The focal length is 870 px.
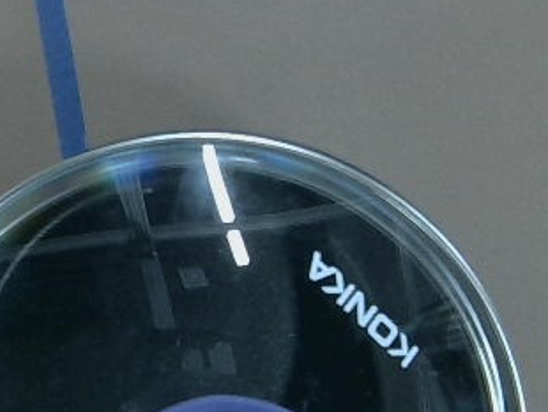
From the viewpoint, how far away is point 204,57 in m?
0.312

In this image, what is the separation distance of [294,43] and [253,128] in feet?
0.111

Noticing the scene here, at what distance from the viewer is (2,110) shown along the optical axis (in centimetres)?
30.6

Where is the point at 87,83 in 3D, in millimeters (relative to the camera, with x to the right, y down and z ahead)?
(-67, -44, 308)

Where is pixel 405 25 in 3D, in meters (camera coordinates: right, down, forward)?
(0.048, -0.065, 0.318)

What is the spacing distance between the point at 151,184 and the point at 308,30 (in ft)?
0.354

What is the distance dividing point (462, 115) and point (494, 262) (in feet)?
0.182

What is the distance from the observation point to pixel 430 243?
0.773ft

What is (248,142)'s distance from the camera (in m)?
0.230

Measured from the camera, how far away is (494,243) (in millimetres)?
322

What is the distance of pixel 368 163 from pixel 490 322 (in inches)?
3.84

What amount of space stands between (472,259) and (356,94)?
7.4cm

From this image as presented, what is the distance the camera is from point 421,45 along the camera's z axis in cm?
31.8

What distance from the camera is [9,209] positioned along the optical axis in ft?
0.724

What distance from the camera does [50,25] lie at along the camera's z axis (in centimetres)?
30.7

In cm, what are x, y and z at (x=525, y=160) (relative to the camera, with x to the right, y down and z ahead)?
(9.2, -1.7, 32.3)

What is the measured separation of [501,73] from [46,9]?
0.544 ft

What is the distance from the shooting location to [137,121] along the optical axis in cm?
31.0
